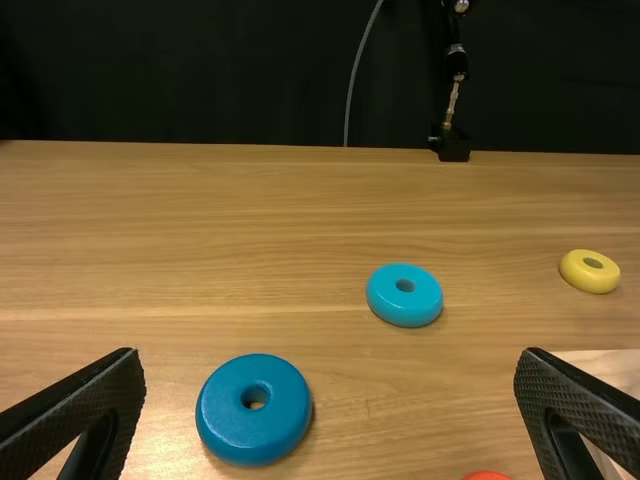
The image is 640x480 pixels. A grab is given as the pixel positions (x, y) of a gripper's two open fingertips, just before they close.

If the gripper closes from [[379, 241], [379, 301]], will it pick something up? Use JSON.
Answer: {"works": false, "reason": "finger_hits_object"}

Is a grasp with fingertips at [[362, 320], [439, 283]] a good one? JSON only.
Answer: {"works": true}

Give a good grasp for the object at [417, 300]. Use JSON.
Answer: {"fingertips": [[354, 287], [453, 314]]}

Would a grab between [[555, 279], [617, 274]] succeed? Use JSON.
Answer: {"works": true}

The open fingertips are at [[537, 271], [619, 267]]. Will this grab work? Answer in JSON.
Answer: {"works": true}

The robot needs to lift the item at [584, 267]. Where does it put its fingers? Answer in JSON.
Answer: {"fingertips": [[547, 259], [628, 295]]}

